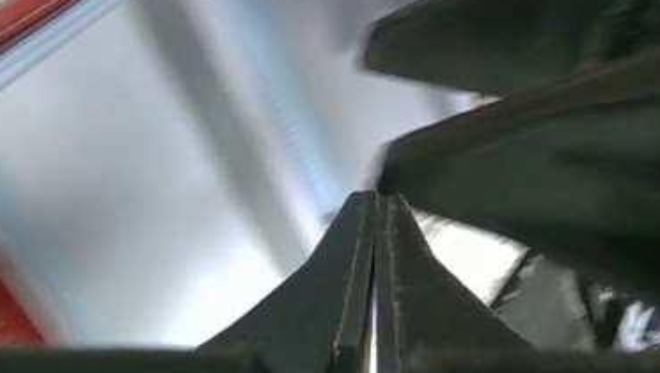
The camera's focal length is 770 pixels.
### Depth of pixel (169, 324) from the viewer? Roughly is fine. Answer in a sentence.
Pixel (169, 324) sits 7 in from the camera.

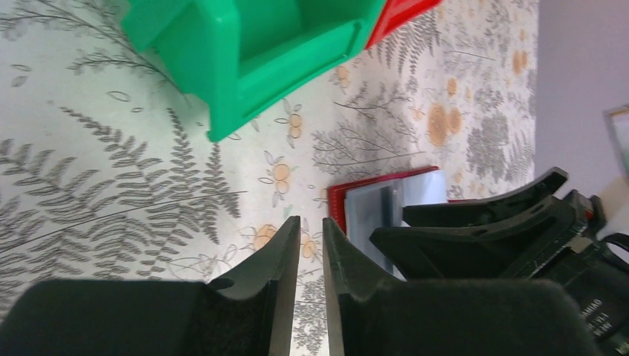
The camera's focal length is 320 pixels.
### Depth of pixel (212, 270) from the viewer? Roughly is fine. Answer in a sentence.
Pixel (212, 270) sits 7 in from the camera.

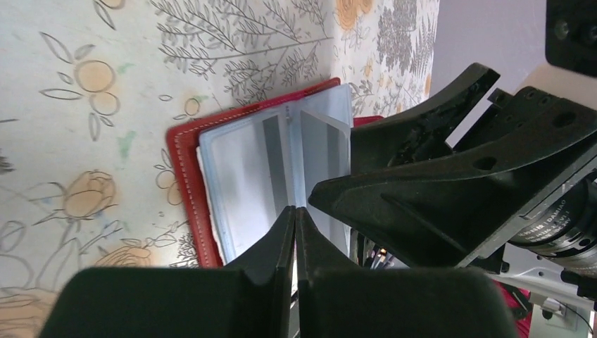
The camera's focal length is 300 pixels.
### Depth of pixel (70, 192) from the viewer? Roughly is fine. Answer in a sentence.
Pixel (70, 192) sits 4 in from the camera.

